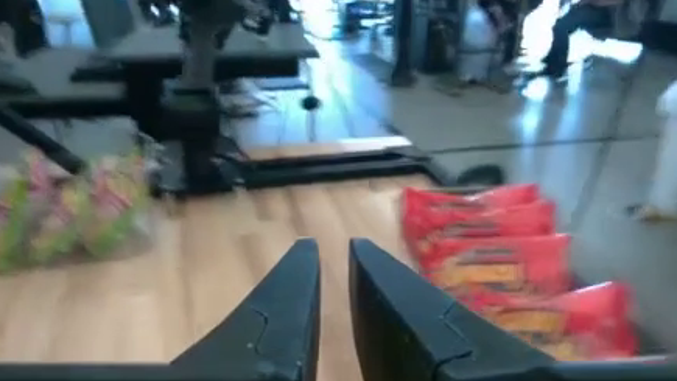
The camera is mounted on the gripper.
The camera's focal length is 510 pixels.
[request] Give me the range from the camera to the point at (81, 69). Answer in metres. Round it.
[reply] 1.10 m
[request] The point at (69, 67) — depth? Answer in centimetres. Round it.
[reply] 120 cm
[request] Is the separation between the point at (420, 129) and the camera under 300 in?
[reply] yes
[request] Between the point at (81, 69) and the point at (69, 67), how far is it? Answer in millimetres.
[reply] 135 mm
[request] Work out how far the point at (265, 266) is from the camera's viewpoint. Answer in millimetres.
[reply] 594 mm
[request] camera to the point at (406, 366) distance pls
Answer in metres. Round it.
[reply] 0.07 m
